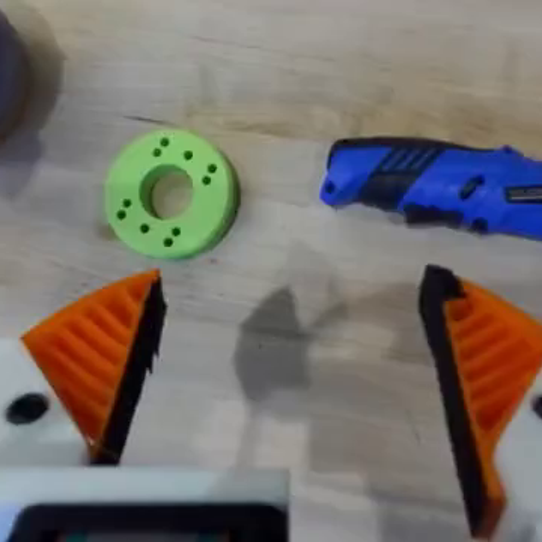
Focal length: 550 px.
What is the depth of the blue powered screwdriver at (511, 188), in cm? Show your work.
Actual size ≈ 4.9 cm
Edge pixels: (506, 234), (516, 151)
Size in the image = √((516 − 506)² + (234 − 151)²) = 84 px
Depth = focal length × actual size / size in the image = 550 × 4.9 / 84 = 32.1 cm
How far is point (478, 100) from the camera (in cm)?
36.7
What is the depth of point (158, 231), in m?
0.365
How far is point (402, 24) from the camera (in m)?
0.378
